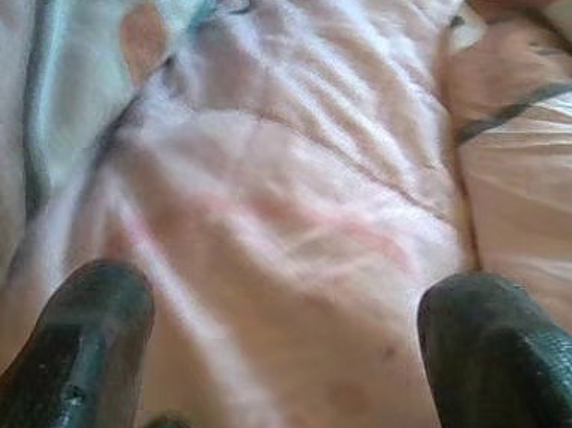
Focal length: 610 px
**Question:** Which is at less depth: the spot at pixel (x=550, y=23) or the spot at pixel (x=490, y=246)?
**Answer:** The spot at pixel (x=490, y=246).

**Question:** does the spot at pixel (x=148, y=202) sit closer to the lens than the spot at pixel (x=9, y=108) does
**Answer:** No.

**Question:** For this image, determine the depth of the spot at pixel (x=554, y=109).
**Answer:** 29.3 centimetres.

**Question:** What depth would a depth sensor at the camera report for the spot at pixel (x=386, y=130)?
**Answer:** 30.4 centimetres.

